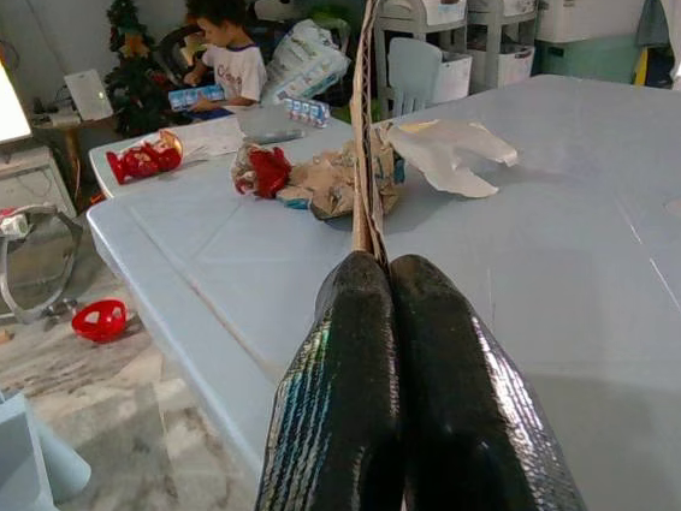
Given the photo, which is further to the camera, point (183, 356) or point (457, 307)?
point (183, 356)

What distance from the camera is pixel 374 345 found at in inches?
2.55

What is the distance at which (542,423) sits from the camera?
0.203ft

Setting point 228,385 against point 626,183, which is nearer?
point 228,385

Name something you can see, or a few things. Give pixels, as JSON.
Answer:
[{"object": "carton", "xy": [366, 135]}]

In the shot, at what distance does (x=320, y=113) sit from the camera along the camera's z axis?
1431 mm

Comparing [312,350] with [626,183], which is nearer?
[312,350]

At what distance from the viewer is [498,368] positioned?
2.55 inches

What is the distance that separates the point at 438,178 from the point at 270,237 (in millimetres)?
149

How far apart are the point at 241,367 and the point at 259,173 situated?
0.212m

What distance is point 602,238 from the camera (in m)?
0.349

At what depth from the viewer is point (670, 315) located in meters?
0.275

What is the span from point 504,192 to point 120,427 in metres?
1.080

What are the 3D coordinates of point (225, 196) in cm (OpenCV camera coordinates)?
(-10.8, -5.6, 45.4)

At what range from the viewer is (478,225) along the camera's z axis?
1.230ft

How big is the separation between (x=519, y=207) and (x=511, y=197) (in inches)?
0.69

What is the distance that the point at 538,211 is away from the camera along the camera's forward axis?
0.388 m

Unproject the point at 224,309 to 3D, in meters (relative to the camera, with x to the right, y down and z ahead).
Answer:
(-0.073, 0.033, 0.306)
